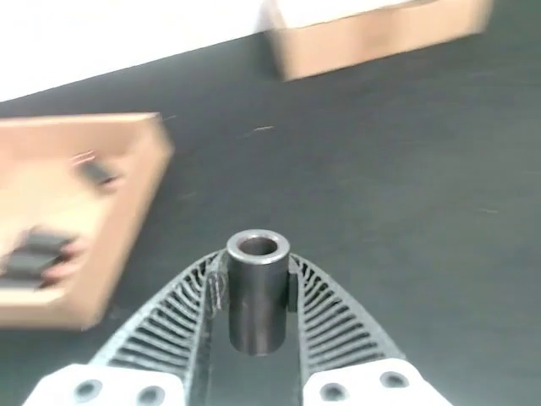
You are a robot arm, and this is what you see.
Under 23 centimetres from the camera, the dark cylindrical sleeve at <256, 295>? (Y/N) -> Y
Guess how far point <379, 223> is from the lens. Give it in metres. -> 0.275 metres
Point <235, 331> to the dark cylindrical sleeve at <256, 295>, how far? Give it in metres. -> 0.019 metres
